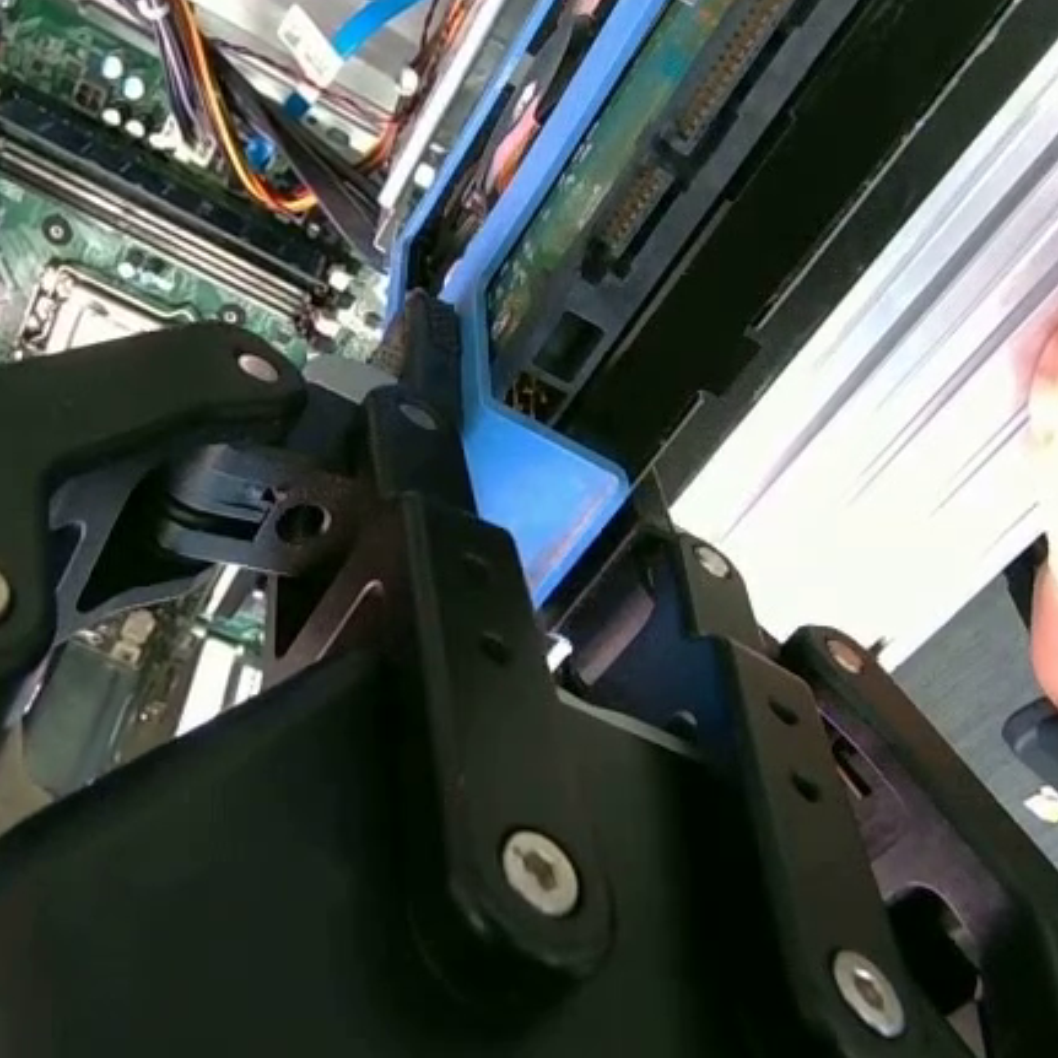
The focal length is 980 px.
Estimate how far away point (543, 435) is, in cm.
13.6
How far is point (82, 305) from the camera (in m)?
0.396
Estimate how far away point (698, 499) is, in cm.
46.8
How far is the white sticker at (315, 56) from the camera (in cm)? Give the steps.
True size ≈ 2.6 cm
Edge pixels: (284, 15), (333, 80)
Size in the image = sqrt((333 - 284)^2 + (80 - 15)^2) = 81 px
Depth = focal length * true size / size in the image = 980 * 2.6 / 81 = 31.5 cm
